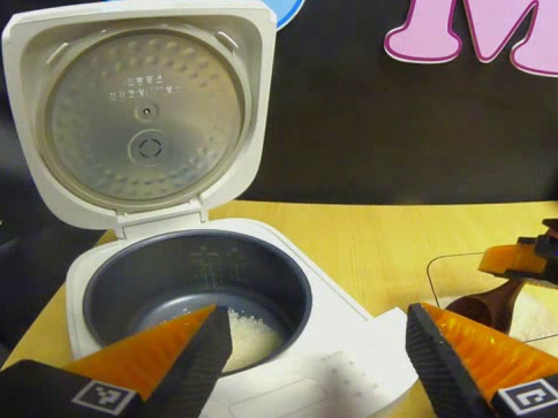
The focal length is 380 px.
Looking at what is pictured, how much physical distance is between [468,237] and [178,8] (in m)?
0.612

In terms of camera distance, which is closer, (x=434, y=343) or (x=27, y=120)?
(x=434, y=343)

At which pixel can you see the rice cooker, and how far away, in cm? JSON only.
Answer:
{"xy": [273, 370], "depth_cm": 19.8}

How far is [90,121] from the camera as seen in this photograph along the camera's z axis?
0.949 feet

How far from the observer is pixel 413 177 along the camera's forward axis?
632 millimetres

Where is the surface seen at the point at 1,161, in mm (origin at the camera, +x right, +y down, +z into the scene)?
(-536, -72, 560)

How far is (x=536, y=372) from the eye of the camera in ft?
0.262

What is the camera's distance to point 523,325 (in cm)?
38.8

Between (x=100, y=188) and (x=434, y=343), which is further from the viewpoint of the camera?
(x=100, y=188)

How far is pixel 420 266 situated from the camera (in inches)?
21.92

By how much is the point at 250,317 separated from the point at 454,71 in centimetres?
47.4

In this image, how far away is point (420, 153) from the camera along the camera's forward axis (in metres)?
0.590

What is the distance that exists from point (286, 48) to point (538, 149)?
0.521m

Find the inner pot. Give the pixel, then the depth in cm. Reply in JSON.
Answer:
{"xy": [198, 288], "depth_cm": 43.0}

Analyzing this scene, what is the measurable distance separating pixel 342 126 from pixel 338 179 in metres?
0.125

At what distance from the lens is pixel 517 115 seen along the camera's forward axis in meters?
0.517

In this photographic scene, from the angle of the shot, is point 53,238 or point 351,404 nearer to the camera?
point 351,404

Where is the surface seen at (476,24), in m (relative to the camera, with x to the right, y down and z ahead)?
(0.274, -0.284, 0.399)

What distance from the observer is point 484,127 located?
21.25 inches
